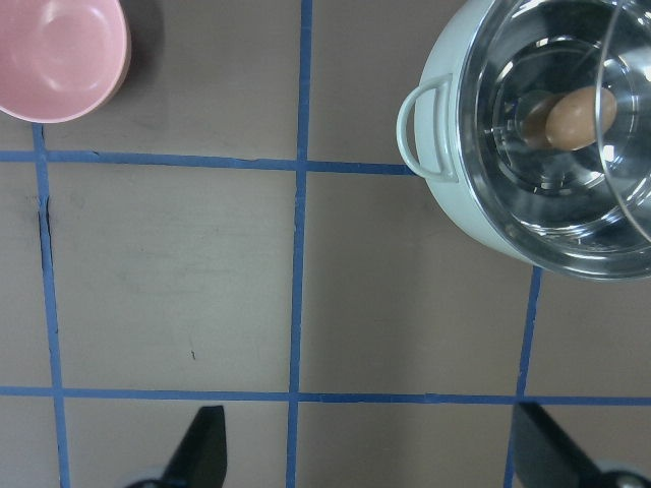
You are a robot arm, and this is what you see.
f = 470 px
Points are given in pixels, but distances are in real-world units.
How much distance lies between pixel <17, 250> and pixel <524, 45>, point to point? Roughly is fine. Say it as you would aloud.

forty-nine centimetres

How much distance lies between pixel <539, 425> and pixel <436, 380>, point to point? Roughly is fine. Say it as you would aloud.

thirty-eight centimetres

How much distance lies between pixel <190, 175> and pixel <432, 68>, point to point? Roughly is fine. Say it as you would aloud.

twenty-three centimetres

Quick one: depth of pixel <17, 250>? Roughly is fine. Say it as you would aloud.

forty-five centimetres

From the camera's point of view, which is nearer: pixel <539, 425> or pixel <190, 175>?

pixel <539, 425>

